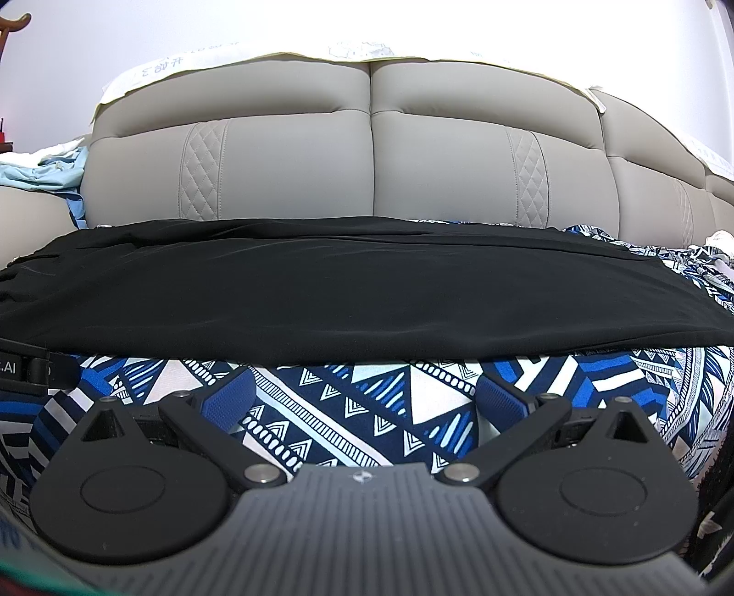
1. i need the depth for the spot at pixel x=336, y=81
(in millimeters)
Looks like 637mm.
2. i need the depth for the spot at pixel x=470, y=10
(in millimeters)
Looks like 683mm.
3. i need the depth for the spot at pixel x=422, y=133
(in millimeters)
Looks like 653mm.
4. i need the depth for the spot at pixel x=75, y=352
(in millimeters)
Looks like 154mm.
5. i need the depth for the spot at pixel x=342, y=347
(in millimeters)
Looks like 190mm.
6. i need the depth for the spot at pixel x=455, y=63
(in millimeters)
Looks like 644mm.
